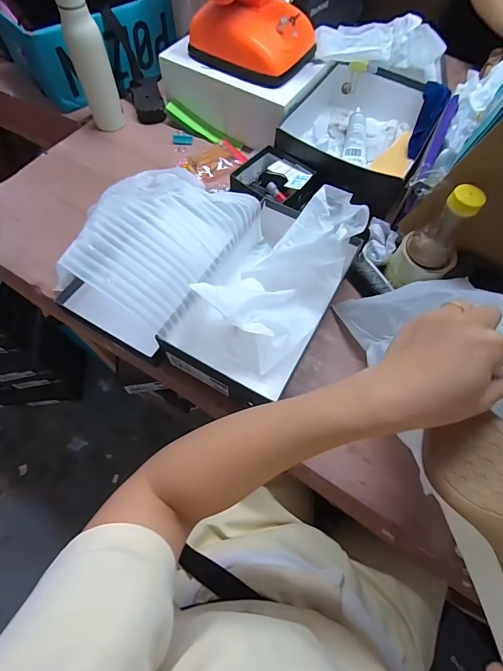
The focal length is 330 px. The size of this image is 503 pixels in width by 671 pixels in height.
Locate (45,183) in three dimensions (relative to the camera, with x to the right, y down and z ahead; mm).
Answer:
(-409, -301, 648)

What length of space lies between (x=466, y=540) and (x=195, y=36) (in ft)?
2.87

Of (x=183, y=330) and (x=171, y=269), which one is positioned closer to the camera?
(x=171, y=269)

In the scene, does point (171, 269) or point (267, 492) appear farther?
point (267, 492)

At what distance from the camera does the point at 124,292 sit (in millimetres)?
393

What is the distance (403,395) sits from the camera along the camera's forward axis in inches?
8.80

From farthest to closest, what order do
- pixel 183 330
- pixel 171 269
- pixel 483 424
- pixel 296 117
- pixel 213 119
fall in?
1. pixel 213 119
2. pixel 296 117
3. pixel 183 330
4. pixel 171 269
5. pixel 483 424

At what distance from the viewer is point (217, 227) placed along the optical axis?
45.3 cm

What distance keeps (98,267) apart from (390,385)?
34.2 cm

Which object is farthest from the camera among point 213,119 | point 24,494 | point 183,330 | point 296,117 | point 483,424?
point 24,494

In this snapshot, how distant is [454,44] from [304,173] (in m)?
0.83

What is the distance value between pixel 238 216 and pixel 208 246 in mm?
68

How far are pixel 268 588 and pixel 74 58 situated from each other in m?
0.91

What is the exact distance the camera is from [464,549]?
0.786 ft

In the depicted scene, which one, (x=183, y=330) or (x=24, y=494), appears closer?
(x=183, y=330)

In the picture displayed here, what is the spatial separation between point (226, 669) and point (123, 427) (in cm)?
100.4

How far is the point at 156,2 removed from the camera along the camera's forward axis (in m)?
0.72

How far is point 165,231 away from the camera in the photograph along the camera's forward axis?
0.42 metres

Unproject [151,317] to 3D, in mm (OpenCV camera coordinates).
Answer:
(-126, -22, 410)

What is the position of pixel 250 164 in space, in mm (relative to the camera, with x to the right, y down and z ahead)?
(-2, -328, 628)

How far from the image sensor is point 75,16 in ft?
1.86

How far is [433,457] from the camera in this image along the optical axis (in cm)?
25.2

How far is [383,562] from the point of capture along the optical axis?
49.5cm
